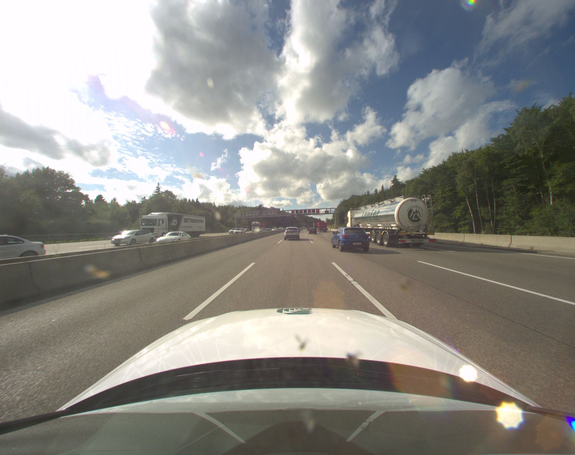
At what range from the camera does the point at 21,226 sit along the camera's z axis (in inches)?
1072

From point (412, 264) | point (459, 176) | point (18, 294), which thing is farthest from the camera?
point (459, 176)

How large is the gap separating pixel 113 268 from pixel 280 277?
5.74 metres

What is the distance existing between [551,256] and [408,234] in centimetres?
589

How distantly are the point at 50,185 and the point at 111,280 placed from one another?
51.5 m

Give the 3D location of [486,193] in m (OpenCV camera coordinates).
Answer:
(40.02, -6.68, 44.22)

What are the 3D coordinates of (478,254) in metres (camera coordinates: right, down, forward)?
(9.62, 1.44, 11.07)

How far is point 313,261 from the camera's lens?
963 cm

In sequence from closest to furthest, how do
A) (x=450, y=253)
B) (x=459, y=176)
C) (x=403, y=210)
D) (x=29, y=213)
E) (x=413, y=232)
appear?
(x=450, y=253) → (x=413, y=232) → (x=403, y=210) → (x=29, y=213) → (x=459, y=176)

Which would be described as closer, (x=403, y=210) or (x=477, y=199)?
(x=403, y=210)

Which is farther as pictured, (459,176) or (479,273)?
(459,176)

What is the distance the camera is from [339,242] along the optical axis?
1386cm

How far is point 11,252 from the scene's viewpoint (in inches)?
376

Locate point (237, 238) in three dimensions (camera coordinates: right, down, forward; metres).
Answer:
(-5.78, 1.31, 22.95)

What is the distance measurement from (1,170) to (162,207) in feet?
95.1

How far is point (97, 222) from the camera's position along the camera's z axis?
1477 inches

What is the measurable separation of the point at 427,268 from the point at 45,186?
200 ft

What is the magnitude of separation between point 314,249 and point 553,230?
30479mm

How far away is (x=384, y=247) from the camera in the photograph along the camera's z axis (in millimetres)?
16037

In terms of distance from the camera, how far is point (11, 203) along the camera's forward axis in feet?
91.8

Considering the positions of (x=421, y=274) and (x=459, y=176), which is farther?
(x=459, y=176)

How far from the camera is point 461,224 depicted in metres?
44.5

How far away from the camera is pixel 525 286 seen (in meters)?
5.30
